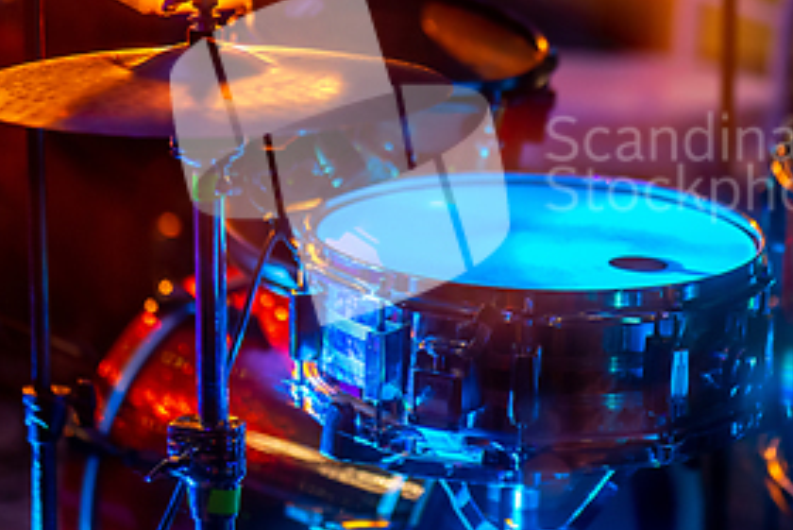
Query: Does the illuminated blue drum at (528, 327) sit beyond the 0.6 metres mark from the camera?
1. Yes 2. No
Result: 1.
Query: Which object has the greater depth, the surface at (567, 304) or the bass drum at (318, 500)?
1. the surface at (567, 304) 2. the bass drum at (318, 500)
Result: 2.
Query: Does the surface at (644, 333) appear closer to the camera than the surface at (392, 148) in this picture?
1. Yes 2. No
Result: 1.
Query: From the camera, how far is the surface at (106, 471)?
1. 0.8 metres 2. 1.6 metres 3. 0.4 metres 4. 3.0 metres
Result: 2.
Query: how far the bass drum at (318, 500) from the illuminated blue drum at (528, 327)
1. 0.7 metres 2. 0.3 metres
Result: 2.
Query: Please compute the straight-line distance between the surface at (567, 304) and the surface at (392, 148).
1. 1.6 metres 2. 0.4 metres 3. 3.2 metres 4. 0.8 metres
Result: 2.
